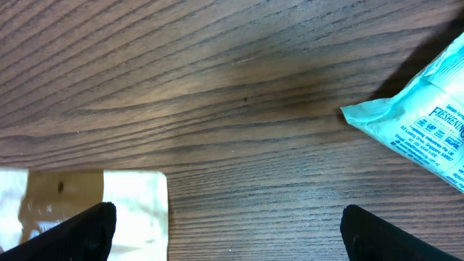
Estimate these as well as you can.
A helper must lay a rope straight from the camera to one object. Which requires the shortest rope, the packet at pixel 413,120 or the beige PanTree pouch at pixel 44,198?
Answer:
The packet
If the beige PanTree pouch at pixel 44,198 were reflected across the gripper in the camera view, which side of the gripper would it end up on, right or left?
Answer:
Right
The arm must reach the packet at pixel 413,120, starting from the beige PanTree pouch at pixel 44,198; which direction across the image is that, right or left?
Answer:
Right
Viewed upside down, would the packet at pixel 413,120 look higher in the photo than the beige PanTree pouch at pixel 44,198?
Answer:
No
